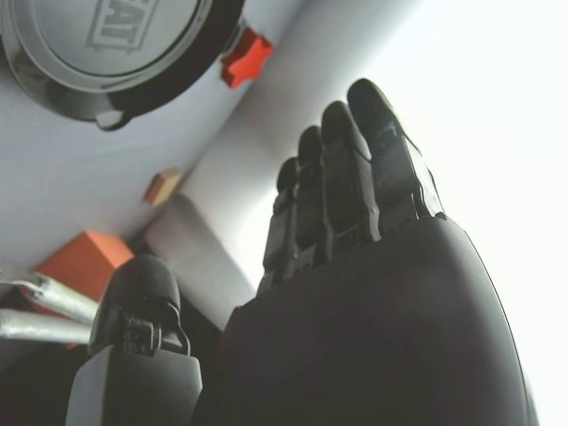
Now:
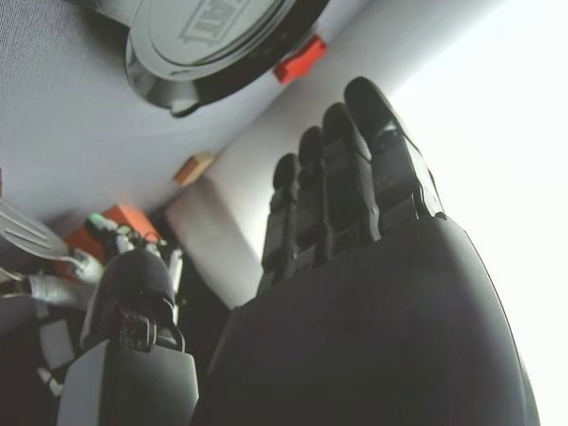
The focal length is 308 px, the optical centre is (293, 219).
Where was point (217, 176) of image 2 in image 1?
[193, 194]
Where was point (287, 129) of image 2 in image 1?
[253, 136]
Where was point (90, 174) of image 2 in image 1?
[38, 200]
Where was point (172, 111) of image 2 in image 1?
[100, 124]
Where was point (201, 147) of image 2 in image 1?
[165, 164]
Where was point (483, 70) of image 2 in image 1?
[437, 50]
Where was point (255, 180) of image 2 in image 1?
[234, 195]
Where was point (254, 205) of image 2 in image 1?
[234, 220]
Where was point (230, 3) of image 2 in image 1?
[135, 5]
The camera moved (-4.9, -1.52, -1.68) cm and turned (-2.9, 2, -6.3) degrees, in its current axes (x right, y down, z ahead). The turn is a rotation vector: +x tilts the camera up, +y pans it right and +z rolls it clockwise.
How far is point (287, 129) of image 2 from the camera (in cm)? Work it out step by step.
Match in image 1: (253, 136)
Lens distortion: small
Without the rotation = (253, 136) rotated by (2.9, -2, 6.3) degrees = (252, 114)
Disparity in x = 252 − 287 = -35 px
Pixels from centre = 252 − 293 = -41 px
Depth = (focal length × move right − pixels from centre × move ahead) / disparity = (308 × (-4.9) − (-41) × (-1.68)) / (-35) = (-1509.2 − 68.88) / (-35) = -1578.08 / (-35) = 45.1 cm
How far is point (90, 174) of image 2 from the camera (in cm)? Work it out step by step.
Match in image 1: (38, 200)
Lens distortion: small
Without the rotation = (38, 200) rotated by (2.9, -2, 6.3) degrees = (22, 154)
Disparity in x = 22 − 90 = -68 px
Pixels from centre = 22 − 293 = -271 px
Depth = (focal length × move right − pixels from centre × move ahead) / disparity = (308 × (-4.9) − (-271) × (-1.68)) / (-68) = (-1509.2 − 455.28) / (-68) = -1964.48 / (-68) = 28.9 cm
